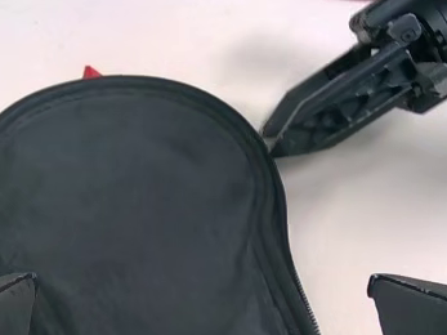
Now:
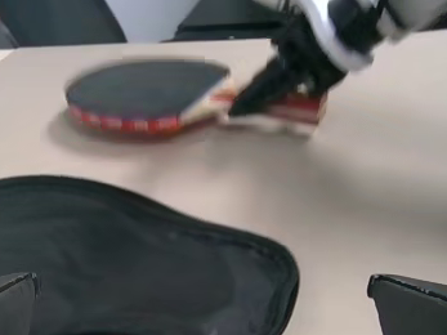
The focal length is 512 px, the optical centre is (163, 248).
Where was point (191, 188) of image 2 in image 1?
hidden
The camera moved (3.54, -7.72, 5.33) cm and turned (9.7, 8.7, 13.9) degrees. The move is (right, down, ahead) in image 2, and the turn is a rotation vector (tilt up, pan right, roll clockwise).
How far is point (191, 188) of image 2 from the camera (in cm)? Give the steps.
In image 1: hidden, so can't triangulate
Depth by eye ≈ 39.2 cm
